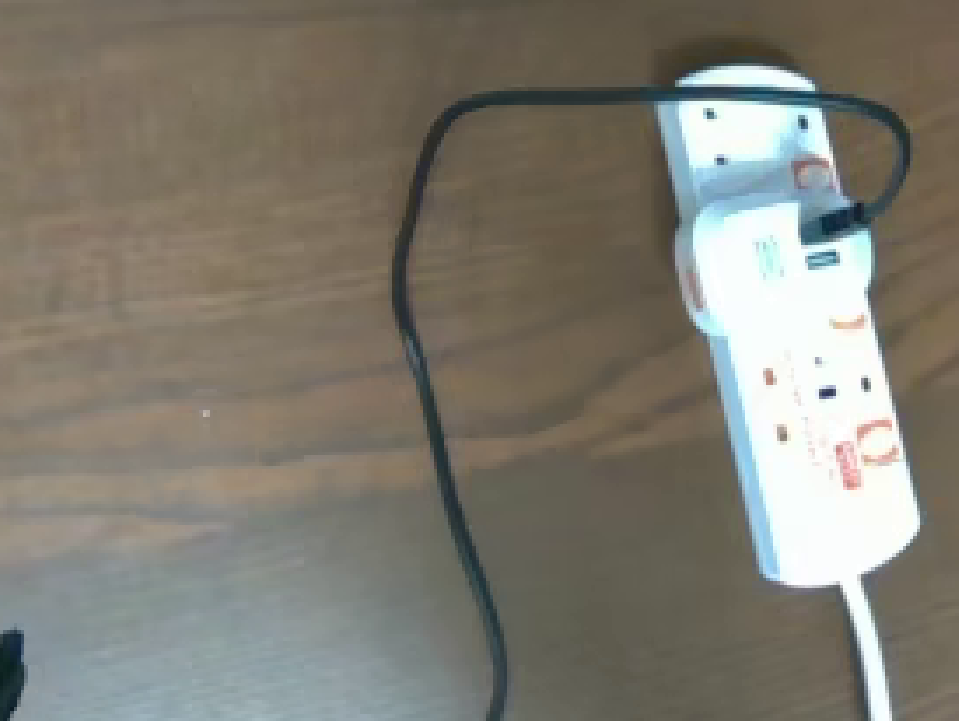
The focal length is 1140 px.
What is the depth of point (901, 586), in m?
0.47
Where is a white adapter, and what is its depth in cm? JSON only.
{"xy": [775, 292], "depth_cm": 41.9}
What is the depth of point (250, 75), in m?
0.46
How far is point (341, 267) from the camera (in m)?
0.45
